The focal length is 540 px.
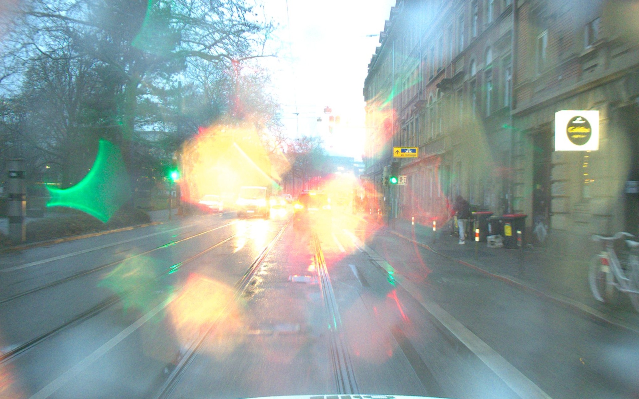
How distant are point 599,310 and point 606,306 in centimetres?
19

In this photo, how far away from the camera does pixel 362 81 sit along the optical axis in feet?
93.4

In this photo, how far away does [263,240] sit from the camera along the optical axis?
18.1 m

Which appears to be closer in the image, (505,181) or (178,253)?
(178,253)

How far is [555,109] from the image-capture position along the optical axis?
50.1 feet

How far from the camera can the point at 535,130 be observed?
1703 cm

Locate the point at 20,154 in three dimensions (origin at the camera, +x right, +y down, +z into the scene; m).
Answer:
(-8.57, -1.12, 15.13)

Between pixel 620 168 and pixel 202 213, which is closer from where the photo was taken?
pixel 620 168

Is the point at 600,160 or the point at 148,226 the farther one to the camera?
the point at 148,226

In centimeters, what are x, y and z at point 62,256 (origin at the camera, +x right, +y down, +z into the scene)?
(-634, 139, 1297)

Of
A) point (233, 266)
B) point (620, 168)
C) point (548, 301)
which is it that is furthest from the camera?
point (620, 168)

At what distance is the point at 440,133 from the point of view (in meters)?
28.6

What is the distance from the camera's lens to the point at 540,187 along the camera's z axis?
56.3 ft

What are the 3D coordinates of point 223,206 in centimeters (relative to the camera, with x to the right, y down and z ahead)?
(-906, 93, 4816)

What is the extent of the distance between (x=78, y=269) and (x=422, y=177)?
67.8ft

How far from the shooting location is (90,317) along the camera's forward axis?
260 inches

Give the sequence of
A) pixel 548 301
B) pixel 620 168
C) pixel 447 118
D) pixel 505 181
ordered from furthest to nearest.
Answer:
pixel 447 118 → pixel 505 181 → pixel 620 168 → pixel 548 301

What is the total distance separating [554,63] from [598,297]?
9.13m

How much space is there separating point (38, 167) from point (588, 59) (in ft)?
49.9

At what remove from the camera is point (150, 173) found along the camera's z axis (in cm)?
5142

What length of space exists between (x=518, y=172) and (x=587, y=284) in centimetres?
1035

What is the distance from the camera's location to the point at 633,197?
12.4 m

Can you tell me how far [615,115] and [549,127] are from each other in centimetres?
365
